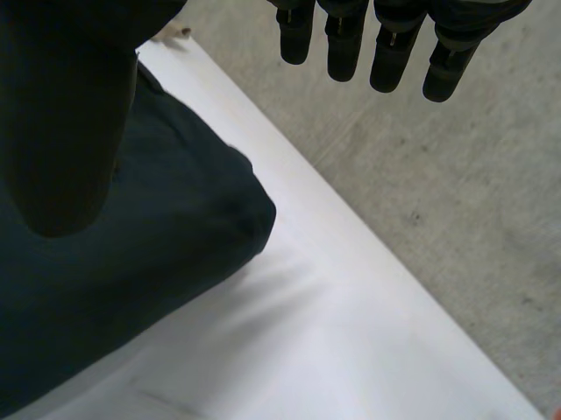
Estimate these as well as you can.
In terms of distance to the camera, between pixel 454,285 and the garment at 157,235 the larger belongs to pixel 454,285.
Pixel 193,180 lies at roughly 25.8cm from the camera.
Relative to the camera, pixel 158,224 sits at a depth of 21.7cm.
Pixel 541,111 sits 50.0cm from the camera.
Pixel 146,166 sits 24.5cm from the camera.
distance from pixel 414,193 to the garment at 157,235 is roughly 50.0cm
